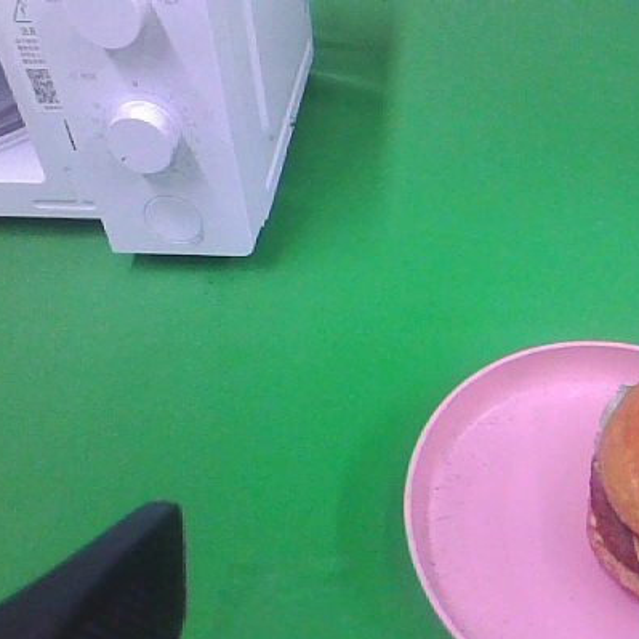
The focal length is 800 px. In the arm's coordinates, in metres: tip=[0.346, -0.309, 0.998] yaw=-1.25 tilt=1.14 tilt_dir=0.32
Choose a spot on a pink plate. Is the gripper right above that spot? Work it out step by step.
Pink plate: pixel (506, 530)
Where the gripper would land: below the picture
Error right in the picture ≈ 0.048 m
Error up in the picture ≈ 0.153 m
Picture right, in the arm's axes = (cos(yaw), sin(yaw)) = (cos(-1.25), sin(-1.25)) = (0.315, -0.949)
Picture up, in the arm's axes = (-sin(yaw), cos(yaw)) = (0.949, 0.315)
Move = error right × picture right + error up × picture up = 0.048 × (0.315, -0.949) + 0.153 × (0.949, 0.315) = (0.160, 0.003) m
Goal = tip + move = (0.346, -0.309) + (0.160, 0.003) = (0.506, -0.306) m
Distance to move = √(0.160² + 0.003²) = 0.160 m
Lined up (within 0.02 m)? 0.160 ≥ 0.02, so no
